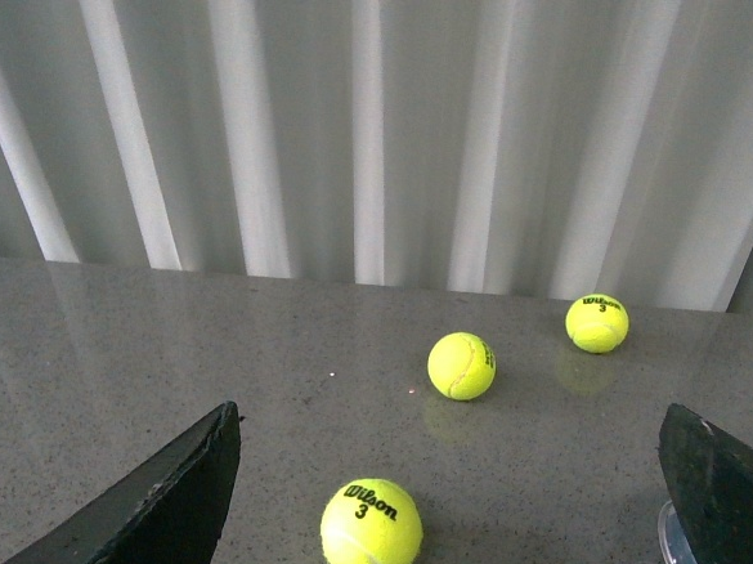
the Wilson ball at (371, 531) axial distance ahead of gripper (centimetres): 14
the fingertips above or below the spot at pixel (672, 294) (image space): below
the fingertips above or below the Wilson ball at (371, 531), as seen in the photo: above
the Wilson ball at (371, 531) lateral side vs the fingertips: left
